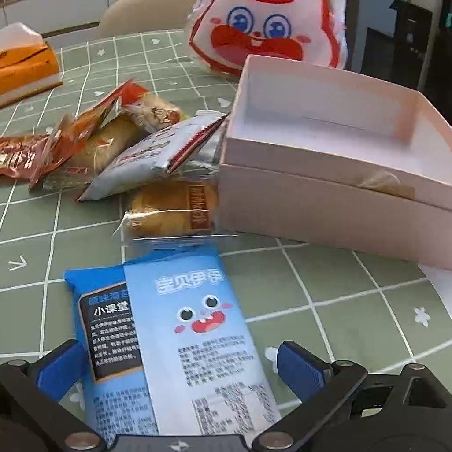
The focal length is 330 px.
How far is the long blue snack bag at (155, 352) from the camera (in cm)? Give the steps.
Actual size ≈ 7.4 cm
Opposite edges: (88, 363), (250, 338)
Size in the image = √((250 − 88)² + (363 − 338)²) = 164 px
Distance = focal length × actual size / size in the image = 330 × 7.4 / 164 = 14.9 cm
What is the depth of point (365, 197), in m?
0.164
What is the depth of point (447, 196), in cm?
14.3
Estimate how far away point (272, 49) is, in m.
0.334
